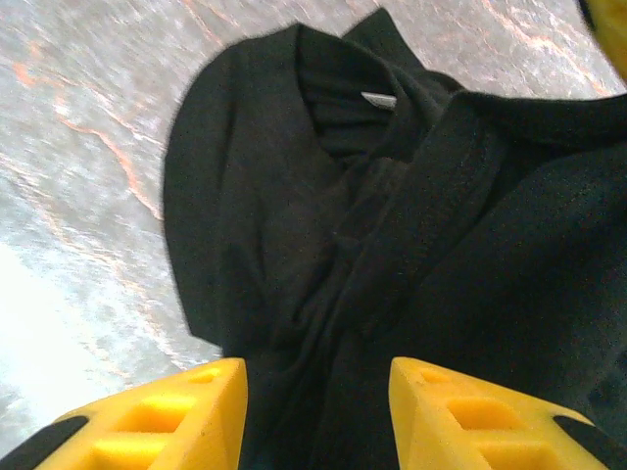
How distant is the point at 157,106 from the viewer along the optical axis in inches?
8.41

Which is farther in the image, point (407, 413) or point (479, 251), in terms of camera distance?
point (479, 251)

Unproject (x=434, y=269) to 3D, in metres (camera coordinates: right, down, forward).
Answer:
(0.039, 0.013, 0.127)

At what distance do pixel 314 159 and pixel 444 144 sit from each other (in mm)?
80

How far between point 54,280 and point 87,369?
46 millimetres

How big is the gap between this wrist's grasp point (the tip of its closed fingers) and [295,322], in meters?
0.054

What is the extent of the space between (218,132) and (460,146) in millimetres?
115

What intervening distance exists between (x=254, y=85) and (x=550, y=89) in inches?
9.22

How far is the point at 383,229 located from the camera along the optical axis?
0.420 ft

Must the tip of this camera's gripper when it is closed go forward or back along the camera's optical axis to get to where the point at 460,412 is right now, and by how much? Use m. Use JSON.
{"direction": "back", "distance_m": 0.023}

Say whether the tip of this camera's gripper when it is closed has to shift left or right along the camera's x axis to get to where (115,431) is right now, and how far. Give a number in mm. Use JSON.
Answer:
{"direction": "left", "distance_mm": 33}

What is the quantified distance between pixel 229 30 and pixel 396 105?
0.122 meters

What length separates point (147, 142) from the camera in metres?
0.208

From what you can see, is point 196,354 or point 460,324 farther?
point 196,354

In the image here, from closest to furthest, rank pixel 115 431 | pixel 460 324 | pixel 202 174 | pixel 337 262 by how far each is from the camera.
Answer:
pixel 115 431 < pixel 460 324 < pixel 337 262 < pixel 202 174

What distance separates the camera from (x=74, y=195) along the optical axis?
0.194 m

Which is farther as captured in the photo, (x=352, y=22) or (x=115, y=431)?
(x=352, y=22)

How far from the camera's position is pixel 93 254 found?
0.626ft

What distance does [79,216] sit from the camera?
7.60 inches

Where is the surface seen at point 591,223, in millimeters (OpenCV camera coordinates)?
(73, -2, 101)

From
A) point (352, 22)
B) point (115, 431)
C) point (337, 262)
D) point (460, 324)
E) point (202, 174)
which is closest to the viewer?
point (115, 431)

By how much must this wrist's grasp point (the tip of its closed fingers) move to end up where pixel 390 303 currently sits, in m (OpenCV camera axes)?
(0.025, -0.010, 0.041)

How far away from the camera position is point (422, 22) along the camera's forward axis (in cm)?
27.2

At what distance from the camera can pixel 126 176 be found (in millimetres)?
202

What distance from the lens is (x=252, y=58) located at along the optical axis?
189 millimetres

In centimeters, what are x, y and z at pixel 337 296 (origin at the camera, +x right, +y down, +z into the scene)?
(0.8, 2.4, 14.5)

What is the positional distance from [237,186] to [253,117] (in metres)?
0.036
